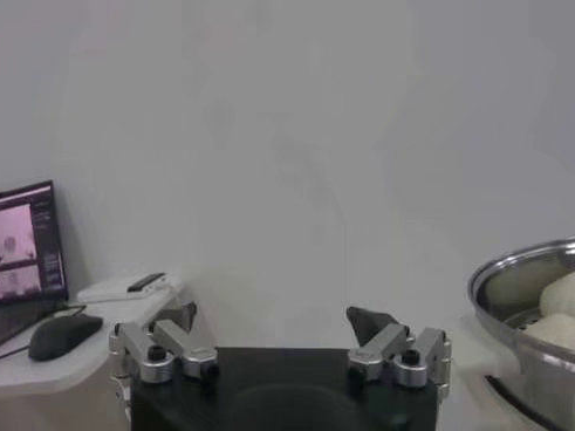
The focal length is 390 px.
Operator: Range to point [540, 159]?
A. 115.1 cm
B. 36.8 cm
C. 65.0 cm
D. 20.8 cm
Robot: C
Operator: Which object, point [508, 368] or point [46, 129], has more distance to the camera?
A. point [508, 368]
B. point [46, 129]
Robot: B
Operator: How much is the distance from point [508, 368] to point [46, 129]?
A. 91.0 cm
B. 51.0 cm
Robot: A
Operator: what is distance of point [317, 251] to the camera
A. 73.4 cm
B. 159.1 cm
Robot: A
